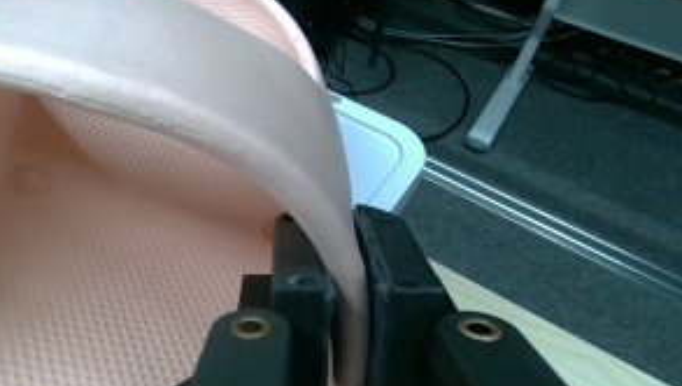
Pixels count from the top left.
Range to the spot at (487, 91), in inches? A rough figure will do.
67 inches
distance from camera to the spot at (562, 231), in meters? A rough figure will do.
1.36 meters
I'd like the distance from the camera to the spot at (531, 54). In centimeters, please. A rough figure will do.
162 centimeters
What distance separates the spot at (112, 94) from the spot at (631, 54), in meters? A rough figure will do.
2.13 meters
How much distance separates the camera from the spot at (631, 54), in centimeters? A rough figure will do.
188 centimeters
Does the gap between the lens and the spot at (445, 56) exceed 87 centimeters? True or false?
True
